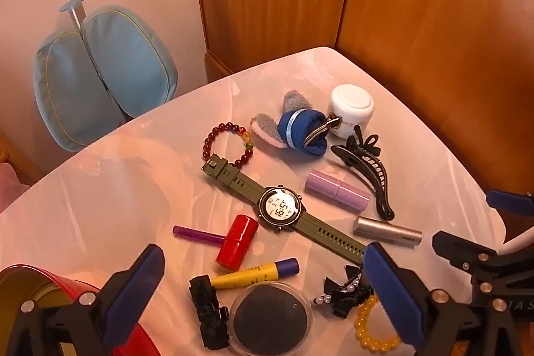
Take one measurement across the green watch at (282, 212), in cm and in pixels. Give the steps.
Real size ≈ 4.7 cm
Edge pixels: (275, 229), (293, 191)
Size in pixels = sqrt((293 - 275)^2 + (229 - 191)^2) = 42 px
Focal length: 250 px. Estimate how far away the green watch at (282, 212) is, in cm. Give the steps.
Depth = focal length * real size / size in pixels = 250 * 4.7 / 42 = 28.0 cm
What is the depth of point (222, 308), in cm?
19.4
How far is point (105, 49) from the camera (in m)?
0.513
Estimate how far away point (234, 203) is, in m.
0.276
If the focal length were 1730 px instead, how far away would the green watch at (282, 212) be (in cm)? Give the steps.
Depth = focal length * real size / size in pixels = 1730 * 4.7 / 42 = 193.6 cm
